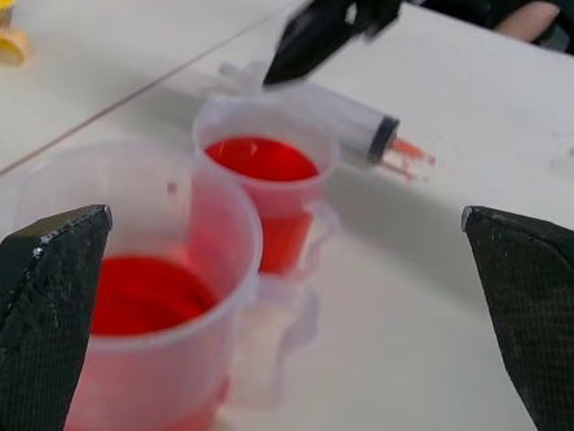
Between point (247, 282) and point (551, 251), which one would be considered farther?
point (247, 282)

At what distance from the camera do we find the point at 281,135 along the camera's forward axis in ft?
0.927

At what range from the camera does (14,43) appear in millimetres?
381

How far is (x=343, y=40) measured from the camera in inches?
12.15

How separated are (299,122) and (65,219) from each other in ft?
0.663

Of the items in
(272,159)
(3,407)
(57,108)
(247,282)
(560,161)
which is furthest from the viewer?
(560,161)

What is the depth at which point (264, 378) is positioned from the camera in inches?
9.77

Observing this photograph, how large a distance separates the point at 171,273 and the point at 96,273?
0.138 metres

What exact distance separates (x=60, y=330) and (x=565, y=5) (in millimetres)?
1226

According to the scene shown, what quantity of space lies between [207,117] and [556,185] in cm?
30.7

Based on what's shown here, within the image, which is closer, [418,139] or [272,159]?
[272,159]

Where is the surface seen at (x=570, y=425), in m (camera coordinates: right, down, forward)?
(0.039, 0.029, 0.076)

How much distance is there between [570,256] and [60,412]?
77 mm

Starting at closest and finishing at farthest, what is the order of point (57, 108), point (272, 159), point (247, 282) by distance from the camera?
point (247, 282) < point (272, 159) < point (57, 108)

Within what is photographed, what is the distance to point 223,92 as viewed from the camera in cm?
42.7

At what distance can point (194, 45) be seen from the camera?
48.0cm

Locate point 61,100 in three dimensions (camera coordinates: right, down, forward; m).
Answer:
(-0.174, -0.089, 0.373)

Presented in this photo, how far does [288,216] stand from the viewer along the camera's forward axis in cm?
24.7

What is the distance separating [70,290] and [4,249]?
12mm

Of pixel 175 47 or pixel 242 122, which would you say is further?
pixel 175 47

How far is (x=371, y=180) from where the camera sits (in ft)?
1.236

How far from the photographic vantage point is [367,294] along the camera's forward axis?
30.0 centimetres

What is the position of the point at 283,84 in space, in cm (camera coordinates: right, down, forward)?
(-0.3, -8.6, 33.0)
